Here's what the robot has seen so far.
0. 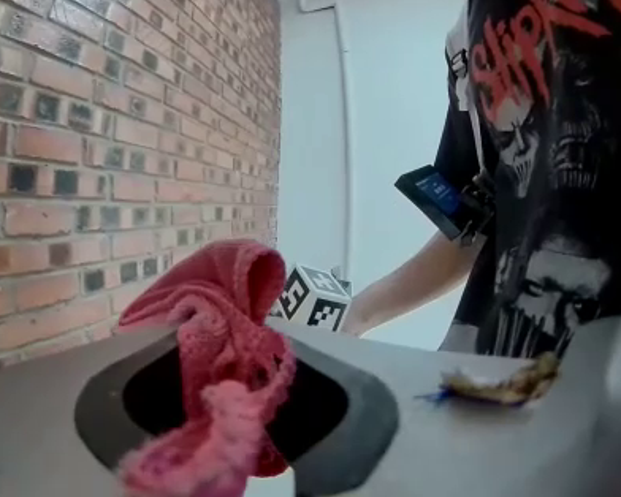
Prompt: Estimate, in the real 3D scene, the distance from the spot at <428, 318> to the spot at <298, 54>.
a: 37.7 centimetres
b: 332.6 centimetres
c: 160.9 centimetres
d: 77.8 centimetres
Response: c

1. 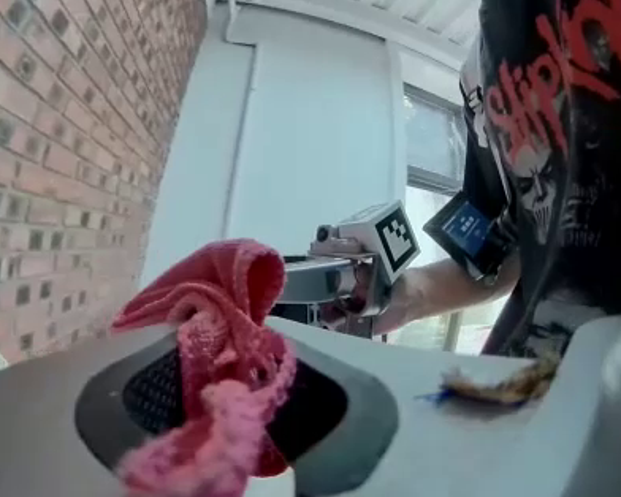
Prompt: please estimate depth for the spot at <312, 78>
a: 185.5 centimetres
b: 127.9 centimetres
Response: b

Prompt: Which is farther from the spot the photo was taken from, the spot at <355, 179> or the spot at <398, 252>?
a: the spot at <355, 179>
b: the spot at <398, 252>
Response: a

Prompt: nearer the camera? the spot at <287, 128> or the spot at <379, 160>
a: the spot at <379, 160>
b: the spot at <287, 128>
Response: b

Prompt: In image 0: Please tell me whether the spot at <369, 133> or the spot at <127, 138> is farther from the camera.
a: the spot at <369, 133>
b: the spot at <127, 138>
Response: a

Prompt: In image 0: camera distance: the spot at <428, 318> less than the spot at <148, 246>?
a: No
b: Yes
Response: a

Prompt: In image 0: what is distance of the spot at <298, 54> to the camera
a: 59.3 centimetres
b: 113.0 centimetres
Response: b

